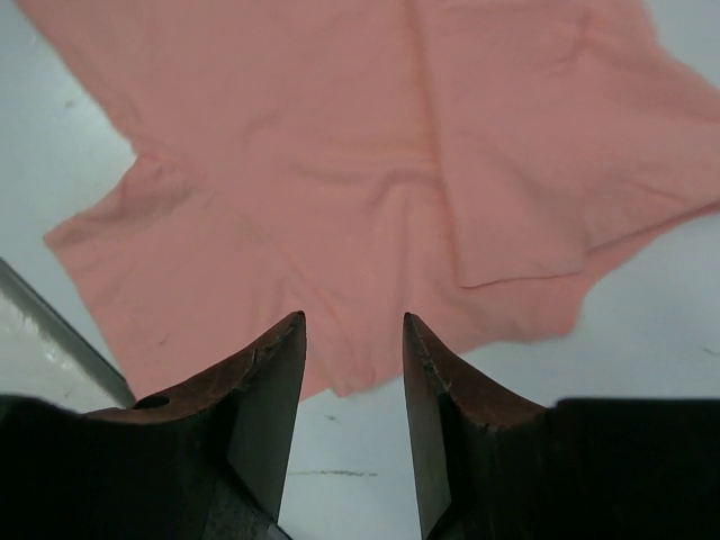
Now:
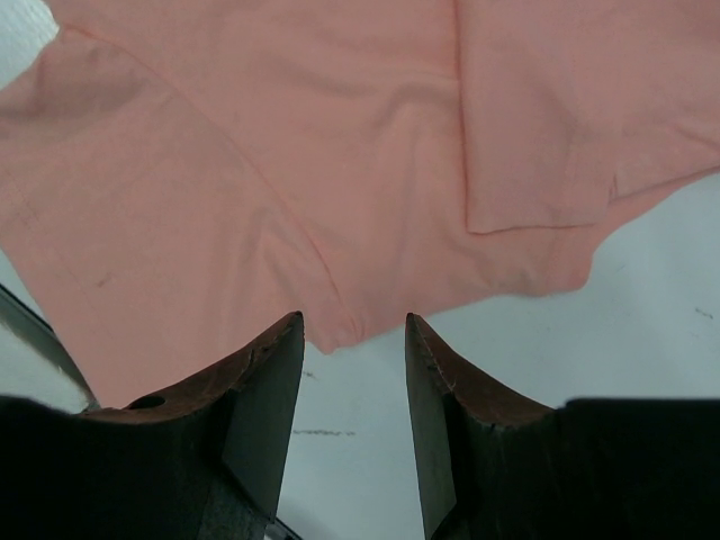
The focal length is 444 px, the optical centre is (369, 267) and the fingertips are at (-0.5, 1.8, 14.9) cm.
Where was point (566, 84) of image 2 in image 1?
[528, 157]
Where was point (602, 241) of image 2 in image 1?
[589, 289]
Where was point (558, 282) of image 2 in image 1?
[548, 328]
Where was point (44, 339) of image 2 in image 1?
[120, 389]
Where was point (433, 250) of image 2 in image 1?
[430, 303]
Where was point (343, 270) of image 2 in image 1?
[352, 324]
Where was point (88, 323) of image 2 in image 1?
[152, 374]
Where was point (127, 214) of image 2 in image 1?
[182, 287]
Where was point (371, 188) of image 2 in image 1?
[371, 254]
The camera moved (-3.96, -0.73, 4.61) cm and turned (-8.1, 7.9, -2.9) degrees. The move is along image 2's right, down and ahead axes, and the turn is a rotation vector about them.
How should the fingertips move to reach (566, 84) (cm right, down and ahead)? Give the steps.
Same point in image 1: (528, 157)
Lens distortion: small
With the camera's turn undone = (528, 157) rotated by (8.1, -7.9, 2.9) degrees = (474, 100)
Shift in x = 474 - 566 = -92 px
Pixels from centre = 474 - 369 = 105 px
Depth = (focal length * move right - pixels from centre * move ahead) / shift = (444 * (-3.96) - 105 * 4.61) / (-92) = (-1758.24 - 484.05) / (-92) = -2242.29 / (-92) = 24.4 cm
Right of the camera = (x - centre x) * depth / focal length = (566 - 369) * 24.4 / 444 = 10.8 cm
Down from the camera = (y - centre y) * depth / focal length = (84 - 267) * 24.4 / 444 = -10.1 cm
Offset = (right, down, depth) - fingertips = (10.8, -10.1, 24.4) - (-0.5, 1.8, 14.9) = (11.3, -11.9, 9.5) cm
Would the fingertips close on that exact spot? no
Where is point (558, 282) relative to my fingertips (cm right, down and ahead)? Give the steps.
Same point in image 1: (548, 328)
Lens distortion: small
With the camera's turn undone = (548, 328) rotated by (8.1, -7.9, 2.9) degrees = (477, 270)
Shift in x = 477 - 558 = -81 px
Pixels from centre = 477 - 369 = 108 px
Depth = (focal length * move right - pixels from centre * move ahead) / shift = (444 * (-3.96) - 108 * 4.61) / (-81) = (-1758.24 - 497.88) / (-81) = -2256.12 / (-81) = 27.9 cm
Right of the camera = (x - centre x) * depth / focal length = (558 - 369) * 27.9 / 444 = 11.9 cm
Down from the camera = (y - centre y) * depth / focal length = (282 - 267) * 27.9 / 444 = 0.9 cm
Offset = (right, down, depth) - fingertips = (11.9, 0.9, 27.9) - (-0.5, 1.8, 14.9) = (12.4, -0.9, 13.0) cm
Would the fingertips close on that exact spot? no
